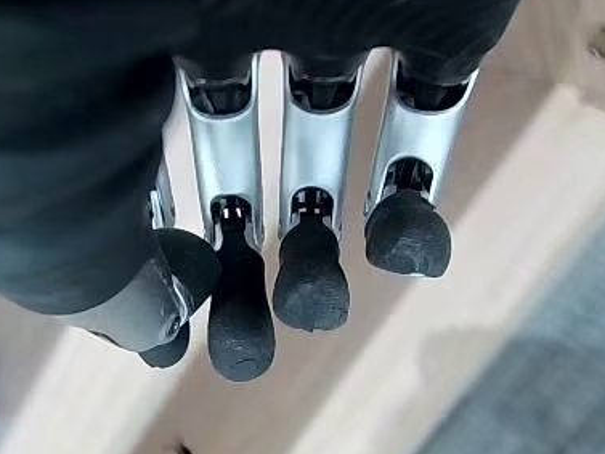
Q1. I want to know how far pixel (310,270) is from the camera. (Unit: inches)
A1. About 4.7 in

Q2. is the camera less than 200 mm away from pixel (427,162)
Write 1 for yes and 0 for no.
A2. 1

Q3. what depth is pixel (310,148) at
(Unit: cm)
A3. About 13.3 cm

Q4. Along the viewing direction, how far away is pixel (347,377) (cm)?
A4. About 60.8 cm

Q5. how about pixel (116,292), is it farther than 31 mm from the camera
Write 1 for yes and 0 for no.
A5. 1

